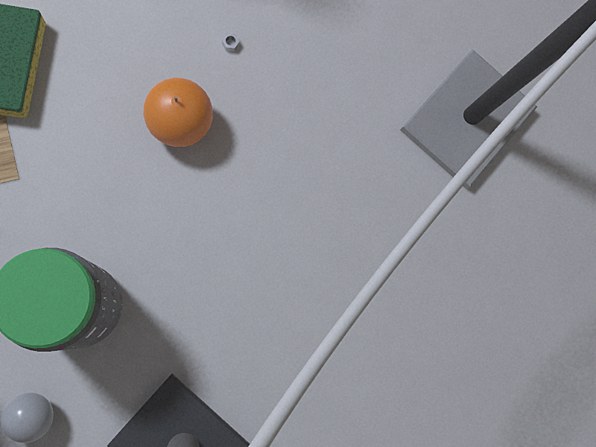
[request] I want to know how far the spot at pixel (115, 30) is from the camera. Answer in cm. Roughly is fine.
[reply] around 65cm
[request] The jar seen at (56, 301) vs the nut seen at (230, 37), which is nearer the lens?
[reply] the jar
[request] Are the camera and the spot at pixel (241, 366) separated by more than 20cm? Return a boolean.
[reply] true
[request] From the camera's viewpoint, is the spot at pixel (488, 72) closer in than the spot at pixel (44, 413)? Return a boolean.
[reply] false
